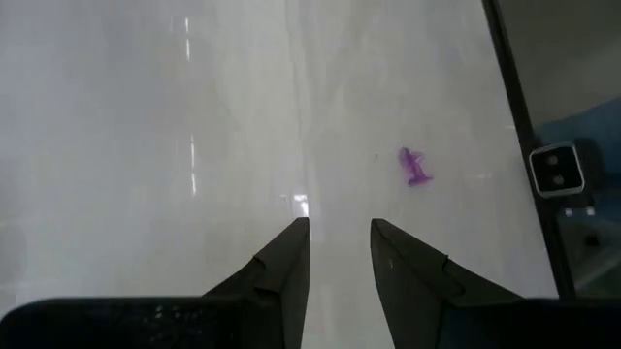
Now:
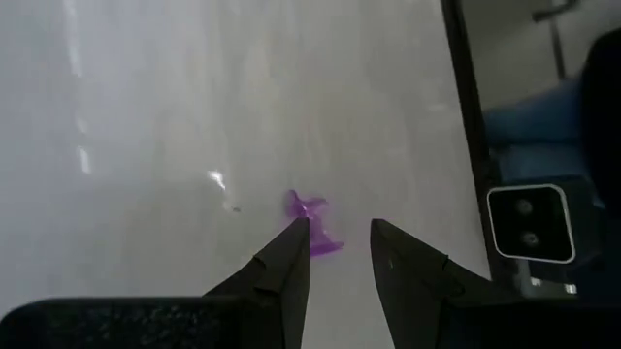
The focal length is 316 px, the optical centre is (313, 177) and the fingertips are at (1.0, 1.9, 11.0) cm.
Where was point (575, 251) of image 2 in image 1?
[584, 181]
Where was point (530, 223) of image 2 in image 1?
[556, 169]
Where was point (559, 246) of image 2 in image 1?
[574, 179]
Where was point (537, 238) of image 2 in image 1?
[562, 178]
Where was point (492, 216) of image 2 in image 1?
[533, 170]
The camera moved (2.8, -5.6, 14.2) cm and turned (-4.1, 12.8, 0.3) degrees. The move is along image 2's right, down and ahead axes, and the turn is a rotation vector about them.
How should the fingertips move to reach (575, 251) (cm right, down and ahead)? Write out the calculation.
Same point in image 1: (584, 181)
Lens distortion: small
With the camera's turn undone = (584, 181) rotated by (4.1, -12.8, -0.3) degrees = (480, 158)
Disparity in x = 480 - 575 = -95 px
Pixels from centre = 480 - 313 = 167 px
Depth = (focal length * move right - pixels from centre * move ahead) / disparity = (316 * 2.8 - 167 * 14.2) / (-95) = (884.8 - 2371.4) / (-95) = -1486.6 / (-95) = 15.6 cm
Right of the camera ≈ 13.2 cm
Down from the camera ≈ 3.7 cm
Offset = (right, down, depth) - fingertips = (13.2, 3.7, 15.6) - (1.0, 1.9, 11.0) = (12.2, 1.8, 4.6) cm
Is that point where the fingertips would close? no
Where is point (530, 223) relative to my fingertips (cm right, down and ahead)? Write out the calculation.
Same point in image 1: (556, 169)
Lens distortion: small
With the camera's turn undone = (556, 169) rotated by (4.1, -12.8, -0.3) degrees = (459, 148)
Disparity in y = 148 - 223 = -75 px
Pixels from centre = 148 - 177 = -29 px
Depth = (focal length * move down - pixels from centre * move ahead) / disparity = (316 * (-5.6) - (-29) * 14.2) / (-75) = (-1769.6 - (-411.8)) / (-75) = -1357.8 / (-75) = 18.1 cm
Right of the camera ≈ 12.6 cm
Down from the camera ≈ 2.7 cm
Offset = (right, down, depth) - fingertips = (12.6, 2.7, 18.1) - (1.0, 1.9, 11.0) = (11.6, 0.8, 7.1) cm
Is that point where the fingertips would close? no
